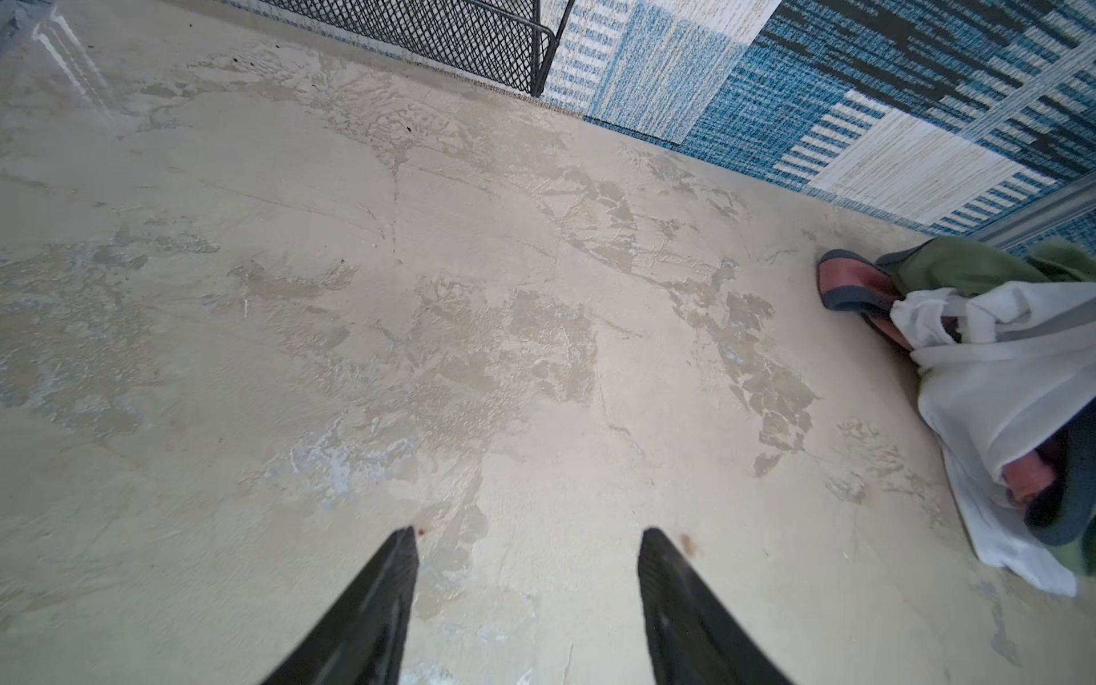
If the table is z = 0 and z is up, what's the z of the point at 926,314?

61 mm

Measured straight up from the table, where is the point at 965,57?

159 mm

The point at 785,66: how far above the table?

97 mm

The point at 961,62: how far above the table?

155 mm

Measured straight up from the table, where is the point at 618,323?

0 mm

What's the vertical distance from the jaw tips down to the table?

149 mm

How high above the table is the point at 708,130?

16 mm

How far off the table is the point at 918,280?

57 mm

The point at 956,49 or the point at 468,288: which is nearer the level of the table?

the point at 468,288

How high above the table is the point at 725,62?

82 mm

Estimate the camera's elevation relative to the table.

251 mm

